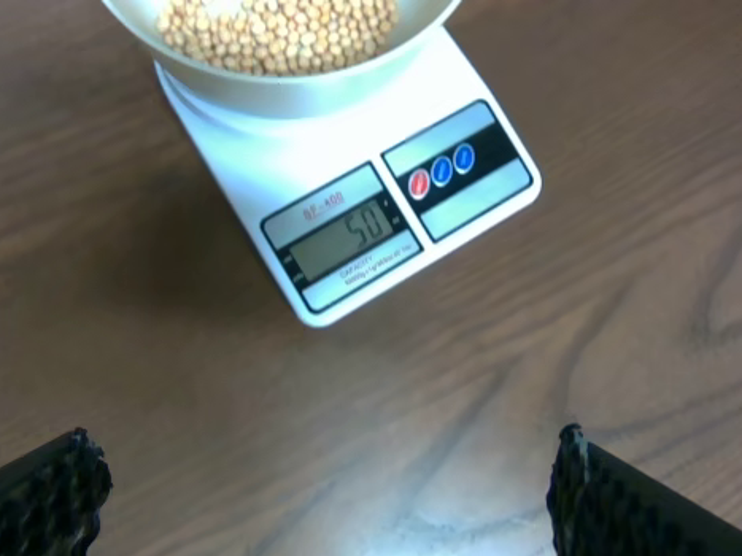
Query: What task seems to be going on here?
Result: Weighing dried beans
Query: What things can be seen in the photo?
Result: There is a digital scale, a bowl of small tan beans, a wooden surface and two black gripper fingers.
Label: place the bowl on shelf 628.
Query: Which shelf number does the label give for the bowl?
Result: The label says the bowl goes on shelf 628.
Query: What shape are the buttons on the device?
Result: The buttons are round.
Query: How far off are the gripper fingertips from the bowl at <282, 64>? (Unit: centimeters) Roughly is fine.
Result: 21 cm
